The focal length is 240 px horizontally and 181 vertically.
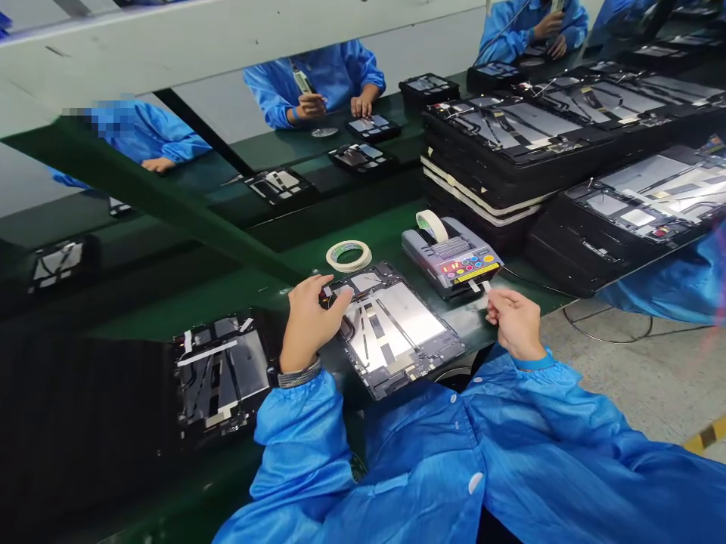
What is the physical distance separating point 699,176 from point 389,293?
49.6 centimetres

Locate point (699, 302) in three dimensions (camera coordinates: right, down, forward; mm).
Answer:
(872, 107, 427)

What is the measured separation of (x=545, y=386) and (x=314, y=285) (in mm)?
379

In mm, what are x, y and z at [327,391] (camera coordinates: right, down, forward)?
(-43, 206, 327)

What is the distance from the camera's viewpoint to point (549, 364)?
0.911ft

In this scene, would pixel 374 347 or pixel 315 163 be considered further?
pixel 315 163

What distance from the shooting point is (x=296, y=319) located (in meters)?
0.341

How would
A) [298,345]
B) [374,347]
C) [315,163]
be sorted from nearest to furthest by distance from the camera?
[298,345] < [374,347] < [315,163]

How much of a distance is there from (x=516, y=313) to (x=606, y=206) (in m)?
0.225

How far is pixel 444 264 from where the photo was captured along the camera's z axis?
0.357 m

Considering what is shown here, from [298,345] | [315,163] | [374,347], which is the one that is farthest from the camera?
[315,163]

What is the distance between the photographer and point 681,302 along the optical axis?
46.2cm

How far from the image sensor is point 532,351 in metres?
0.283

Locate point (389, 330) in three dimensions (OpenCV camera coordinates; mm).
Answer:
(42, 118, 358)

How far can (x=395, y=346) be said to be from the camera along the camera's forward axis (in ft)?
1.115

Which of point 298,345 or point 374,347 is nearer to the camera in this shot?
point 298,345

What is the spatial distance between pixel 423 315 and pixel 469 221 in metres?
0.259

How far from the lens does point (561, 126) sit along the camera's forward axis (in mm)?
265

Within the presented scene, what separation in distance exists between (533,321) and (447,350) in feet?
0.453

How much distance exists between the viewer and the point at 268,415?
1.030 ft

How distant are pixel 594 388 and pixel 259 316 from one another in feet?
4.147

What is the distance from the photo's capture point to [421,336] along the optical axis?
0.335 metres
